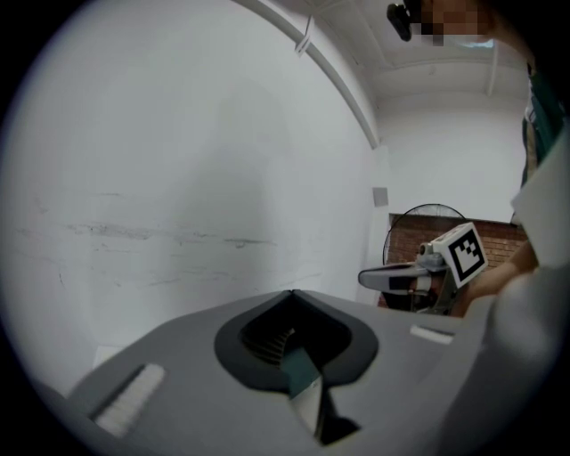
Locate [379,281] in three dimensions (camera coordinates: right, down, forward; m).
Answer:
(0.136, 0.080, 0.164)

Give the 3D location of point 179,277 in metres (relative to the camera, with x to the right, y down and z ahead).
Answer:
(-0.232, 0.109, 0.237)

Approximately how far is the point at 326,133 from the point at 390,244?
143.1 cm

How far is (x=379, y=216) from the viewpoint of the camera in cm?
128.8

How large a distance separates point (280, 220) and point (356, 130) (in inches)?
43.40

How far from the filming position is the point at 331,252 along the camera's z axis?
0.676 meters

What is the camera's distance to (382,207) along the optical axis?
4.184ft

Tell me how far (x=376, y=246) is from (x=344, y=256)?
76.2cm

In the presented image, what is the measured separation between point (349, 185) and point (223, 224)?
2.545ft

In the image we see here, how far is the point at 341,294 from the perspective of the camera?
33.61 inches

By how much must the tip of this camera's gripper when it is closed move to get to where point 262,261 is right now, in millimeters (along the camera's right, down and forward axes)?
(-79, 47, 276)

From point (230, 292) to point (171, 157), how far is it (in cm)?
34.9

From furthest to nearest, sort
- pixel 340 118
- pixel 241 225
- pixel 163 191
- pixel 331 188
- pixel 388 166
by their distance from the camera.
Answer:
pixel 388 166 → pixel 340 118 → pixel 331 188 → pixel 241 225 → pixel 163 191

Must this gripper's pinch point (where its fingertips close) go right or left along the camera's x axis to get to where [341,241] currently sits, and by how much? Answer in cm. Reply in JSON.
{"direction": "right", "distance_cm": 31.7}

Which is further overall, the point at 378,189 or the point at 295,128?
the point at 378,189

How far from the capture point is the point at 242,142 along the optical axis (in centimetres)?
31.0

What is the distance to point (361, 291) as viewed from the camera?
1.265 m

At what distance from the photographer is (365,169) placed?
1.044 m

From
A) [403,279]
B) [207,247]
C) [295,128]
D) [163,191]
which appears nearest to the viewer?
[403,279]

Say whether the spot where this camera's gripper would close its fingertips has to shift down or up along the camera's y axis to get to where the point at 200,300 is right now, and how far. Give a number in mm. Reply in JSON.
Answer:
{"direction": "down", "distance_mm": 124}

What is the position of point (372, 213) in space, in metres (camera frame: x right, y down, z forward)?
(0.918, -0.149, 1.280)

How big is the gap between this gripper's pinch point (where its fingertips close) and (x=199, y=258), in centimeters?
25.8

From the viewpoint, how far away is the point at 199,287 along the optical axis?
0.267 m

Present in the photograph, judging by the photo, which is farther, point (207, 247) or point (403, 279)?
point (207, 247)

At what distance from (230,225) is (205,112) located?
28.7cm

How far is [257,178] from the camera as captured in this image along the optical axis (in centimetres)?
35.3

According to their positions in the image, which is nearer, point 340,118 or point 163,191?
point 163,191
